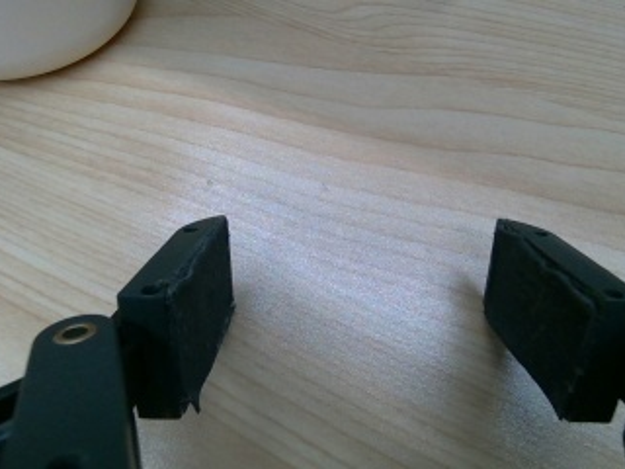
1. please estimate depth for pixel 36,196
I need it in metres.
0.125 metres
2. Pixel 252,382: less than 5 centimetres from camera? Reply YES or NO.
NO
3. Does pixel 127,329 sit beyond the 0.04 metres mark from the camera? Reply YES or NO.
YES
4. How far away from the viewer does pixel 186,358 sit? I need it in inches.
2.8 inches
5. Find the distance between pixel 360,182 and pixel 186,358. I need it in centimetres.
7.5 centimetres
